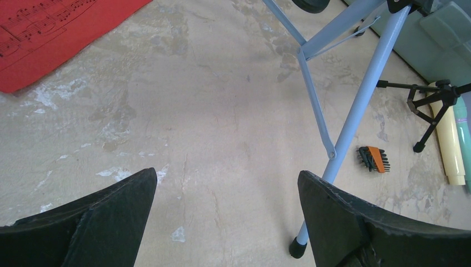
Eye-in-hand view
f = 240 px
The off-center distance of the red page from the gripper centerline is 204 mm to the left.
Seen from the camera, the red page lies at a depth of 265 mm.
